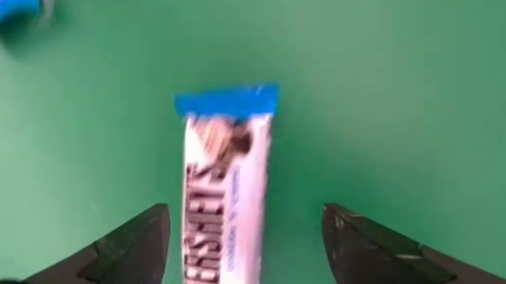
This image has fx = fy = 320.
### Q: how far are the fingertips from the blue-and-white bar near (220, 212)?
Something like 0.9 cm.

